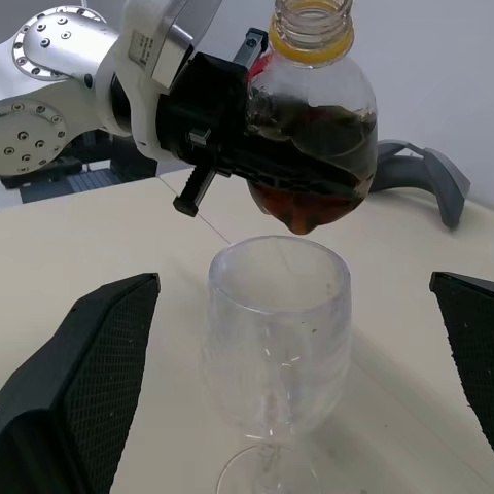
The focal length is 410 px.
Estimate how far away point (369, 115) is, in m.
0.195
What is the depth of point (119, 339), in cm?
7.6
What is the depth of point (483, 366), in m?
0.080
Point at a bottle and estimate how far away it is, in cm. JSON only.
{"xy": [312, 97], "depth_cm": 18.1}
